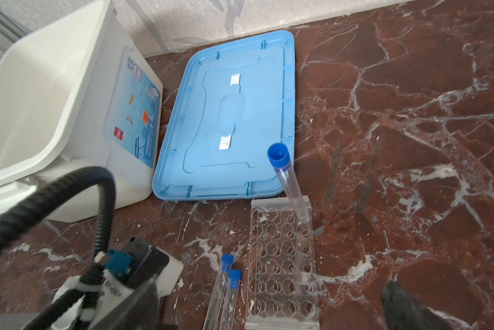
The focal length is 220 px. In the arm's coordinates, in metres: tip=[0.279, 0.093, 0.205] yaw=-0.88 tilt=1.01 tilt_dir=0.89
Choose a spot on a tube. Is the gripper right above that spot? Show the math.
Tube: pixel (278, 152)
Where the gripper would land: (316, 295)
Gap right in the image ≈ -0.001 m
Gap up in the image ≈ 0.087 m
Image right, in the arm's axes = (cos(yaw), sin(yaw)) = (cos(-0.88), sin(-0.88)) = (0.637, -0.771)
Image up, in the arm's axes = (-sin(yaw), cos(yaw)) = (0.771, 0.637)
Move = gap right × image right + gap up × image up = -0.001 × (0.637, -0.771) + 0.087 × (0.771, 0.637) = (0.066, 0.056) m
Target = tip + move = (0.279, 0.093) + (0.066, 0.056) = (0.345, 0.149) m
Distance to move = √(0.066² + 0.056²) = 0.087 m
Lined up (within 0.02 m)? 0.087 ≥ 0.02, so no
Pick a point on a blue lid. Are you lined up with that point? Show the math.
Blue lid: pixel (234, 105)
Where the gripper would land: (316, 295)
Gap right in the image ≈ -0.118 m
Gap up in the image ≈ 0.296 m
Image right, in the arm's axes = (cos(yaw), sin(yaw)) = (cos(-0.88), sin(-0.88)) = (0.637, -0.771)
Image up, in the arm's axes = (-sin(yaw), cos(yaw)) = (0.771, 0.637)
Move = gap right × image right + gap up × image up = -0.118 × (0.637, -0.771) + 0.296 × (0.771, 0.637) = (0.153, 0.280) m
Target = tip + move = (0.279, 0.093) + (0.153, 0.280) = (0.432, 0.373) m
Distance to move = √(0.153² + 0.280²) = 0.319 m
Lined up (within 0.02 m)? 0.319 ≥ 0.02, so no
